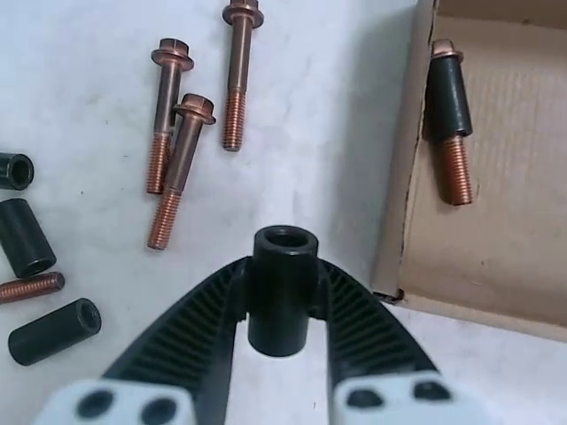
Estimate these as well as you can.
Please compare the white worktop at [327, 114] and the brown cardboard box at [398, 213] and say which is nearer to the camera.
That's the brown cardboard box.
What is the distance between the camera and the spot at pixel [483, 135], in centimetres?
It's 19.8 centimetres away.
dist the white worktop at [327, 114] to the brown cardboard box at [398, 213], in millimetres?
Best guess: 72 millimetres.
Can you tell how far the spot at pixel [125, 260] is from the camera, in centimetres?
Looks like 19.7 centimetres.
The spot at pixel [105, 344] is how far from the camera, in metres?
About 0.191 metres from the camera.
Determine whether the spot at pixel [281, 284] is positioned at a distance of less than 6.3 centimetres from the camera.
no
